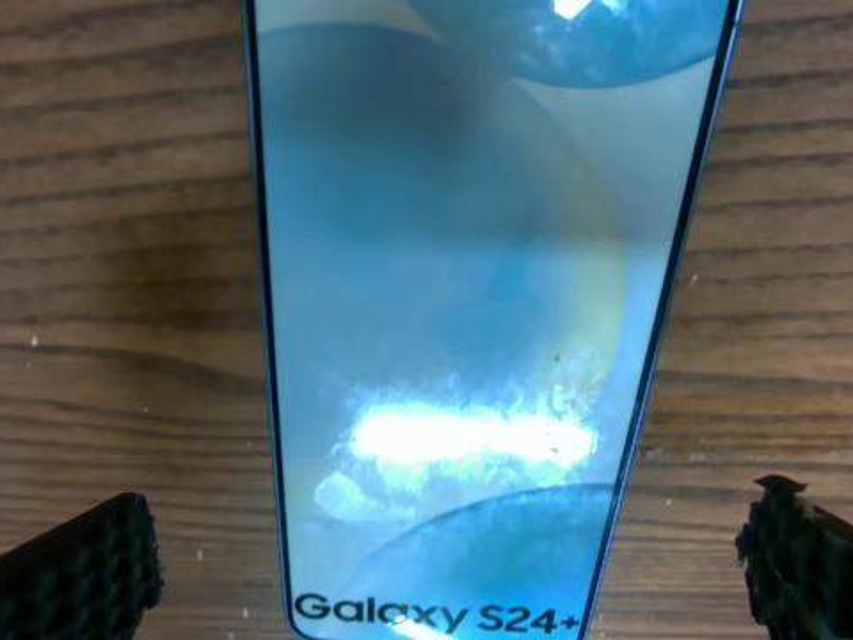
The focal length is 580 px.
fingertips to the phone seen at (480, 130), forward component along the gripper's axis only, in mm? 27 millimetres
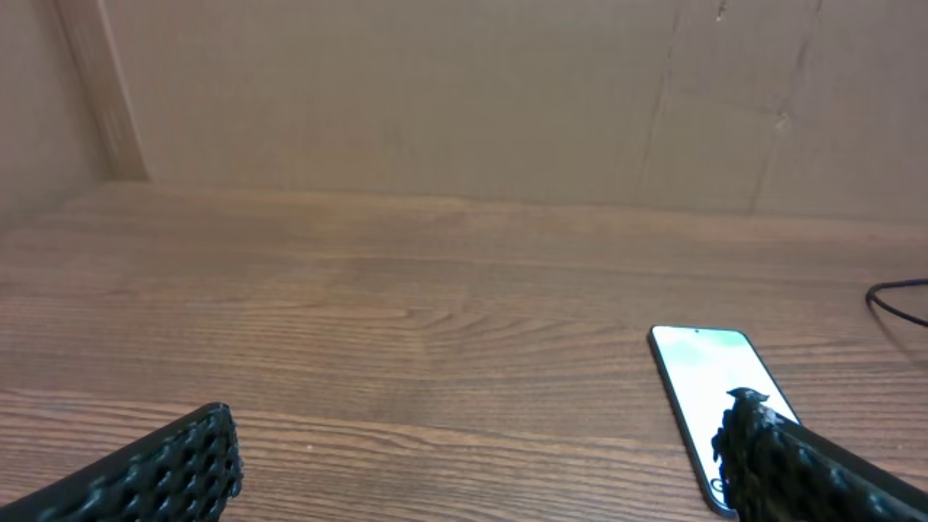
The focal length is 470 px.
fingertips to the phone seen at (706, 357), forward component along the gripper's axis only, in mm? 213 millimetres
